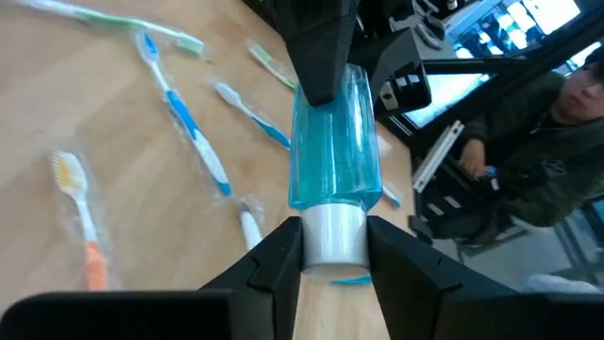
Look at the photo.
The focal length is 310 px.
Of the spot at pixel [133, 40] and the spot at pixel [127, 282], the one nearer the lens is the spot at pixel [127, 282].
Comparing the spot at pixel [153, 203] and the spot at pixel [321, 189], the more distant object is the spot at pixel [153, 203].
The distance from the camera to the spot at pixel [211, 235] comes out to twenty-six centimetres.
By my estimate, the spot at pixel [78, 75] is twenty-six centimetres from the camera.
